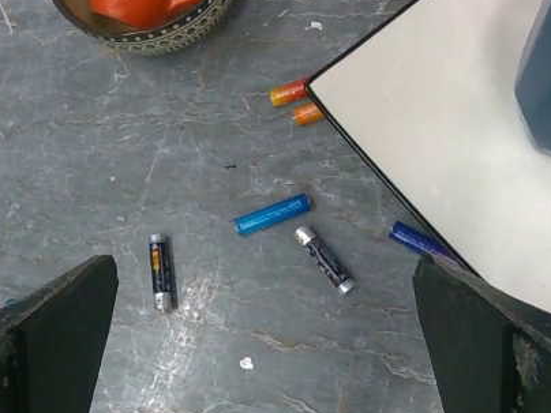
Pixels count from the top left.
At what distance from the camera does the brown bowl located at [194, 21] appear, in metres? Depth: 0.282 metres.
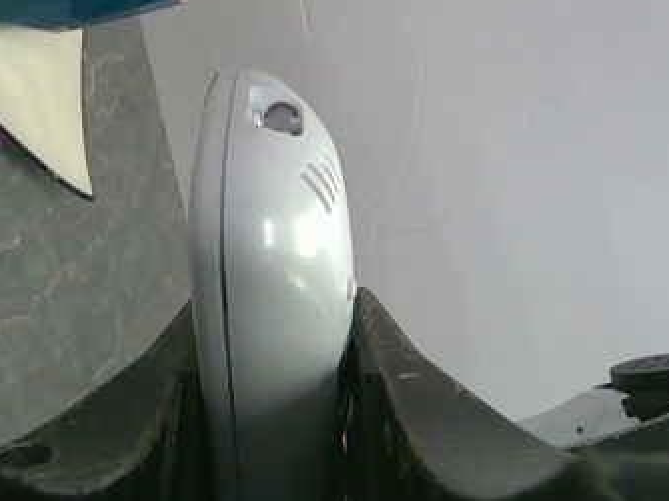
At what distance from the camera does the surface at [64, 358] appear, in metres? Depth: 0.471 metres.
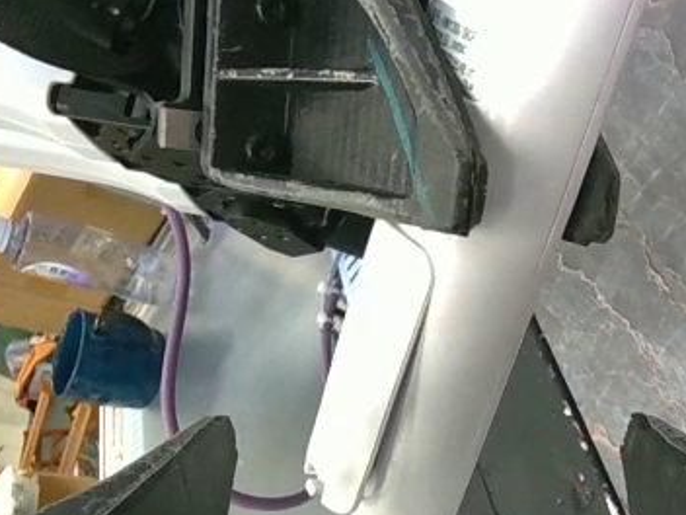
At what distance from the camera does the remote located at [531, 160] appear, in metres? Depth: 0.121 metres.
